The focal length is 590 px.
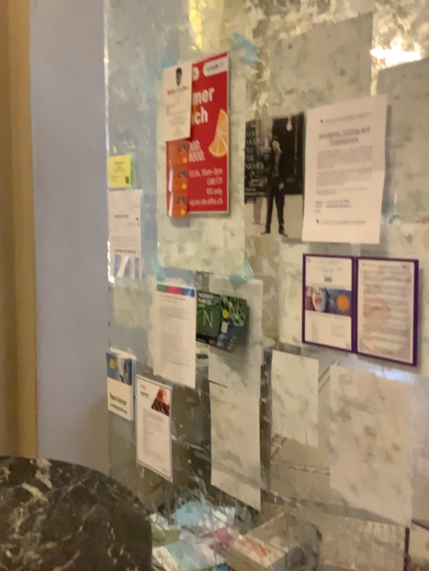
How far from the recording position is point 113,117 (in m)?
2.02

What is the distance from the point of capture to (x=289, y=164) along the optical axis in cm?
136

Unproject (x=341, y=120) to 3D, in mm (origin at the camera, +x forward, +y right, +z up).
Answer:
(1227, 271, 351)

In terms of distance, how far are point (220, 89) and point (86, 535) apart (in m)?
1.14

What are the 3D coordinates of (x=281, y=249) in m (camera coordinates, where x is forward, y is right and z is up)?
(1.40, 0.16, 0.09)

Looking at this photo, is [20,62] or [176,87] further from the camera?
[20,62]

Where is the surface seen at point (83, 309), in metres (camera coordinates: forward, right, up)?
(2.61, -0.58, -0.11)

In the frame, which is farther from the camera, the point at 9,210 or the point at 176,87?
the point at 9,210

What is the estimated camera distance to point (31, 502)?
3.19ft

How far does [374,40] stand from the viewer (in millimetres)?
1176

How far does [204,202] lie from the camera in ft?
5.36

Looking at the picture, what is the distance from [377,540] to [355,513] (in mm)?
72

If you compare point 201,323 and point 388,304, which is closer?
point 388,304

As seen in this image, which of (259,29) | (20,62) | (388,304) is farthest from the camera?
(20,62)

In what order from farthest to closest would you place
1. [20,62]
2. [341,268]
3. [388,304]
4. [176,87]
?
1. [20,62]
2. [176,87]
3. [341,268]
4. [388,304]

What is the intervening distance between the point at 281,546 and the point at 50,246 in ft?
5.03

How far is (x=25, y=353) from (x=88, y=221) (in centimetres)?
64

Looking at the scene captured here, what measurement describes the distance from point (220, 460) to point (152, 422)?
32 centimetres

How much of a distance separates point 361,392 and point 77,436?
176 cm

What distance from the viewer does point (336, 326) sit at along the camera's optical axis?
1.29 meters

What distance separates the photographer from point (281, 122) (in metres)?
1.37

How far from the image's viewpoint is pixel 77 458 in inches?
107

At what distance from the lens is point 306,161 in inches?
51.7
